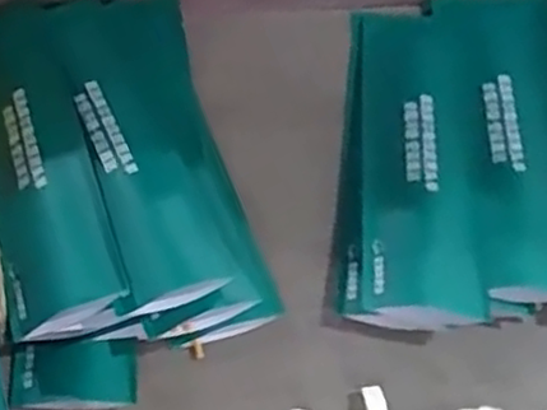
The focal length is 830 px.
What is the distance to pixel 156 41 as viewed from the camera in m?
0.626

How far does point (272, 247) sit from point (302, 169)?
6.6cm

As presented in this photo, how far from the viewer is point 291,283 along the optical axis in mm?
566

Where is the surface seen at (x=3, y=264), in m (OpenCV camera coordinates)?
(-0.166, 0.036, 0.486)

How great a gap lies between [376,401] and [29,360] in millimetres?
214

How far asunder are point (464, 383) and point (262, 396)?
0.136 metres

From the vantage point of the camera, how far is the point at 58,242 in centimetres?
49.3

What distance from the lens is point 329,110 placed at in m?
0.637

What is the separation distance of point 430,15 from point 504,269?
9.52 inches

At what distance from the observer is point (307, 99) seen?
64.0cm

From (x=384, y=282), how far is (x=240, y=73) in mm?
204

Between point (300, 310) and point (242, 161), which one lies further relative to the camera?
point (242, 161)

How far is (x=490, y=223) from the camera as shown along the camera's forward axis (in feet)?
1.900

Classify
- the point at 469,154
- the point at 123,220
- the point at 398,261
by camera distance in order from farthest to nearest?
the point at 469,154 > the point at 398,261 > the point at 123,220

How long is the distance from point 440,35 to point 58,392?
1.354ft

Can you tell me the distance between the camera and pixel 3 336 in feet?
1.578

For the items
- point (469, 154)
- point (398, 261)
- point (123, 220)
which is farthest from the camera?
point (469, 154)

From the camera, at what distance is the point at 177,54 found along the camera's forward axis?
0.634 meters

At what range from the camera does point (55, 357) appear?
1.608ft

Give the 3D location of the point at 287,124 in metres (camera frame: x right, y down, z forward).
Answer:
(0.007, -0.059, 0.633)

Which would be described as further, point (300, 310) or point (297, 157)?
point (297, 157)

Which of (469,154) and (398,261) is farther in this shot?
(469,154)

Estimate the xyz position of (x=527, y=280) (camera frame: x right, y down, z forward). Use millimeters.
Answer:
(154, 49, 559)
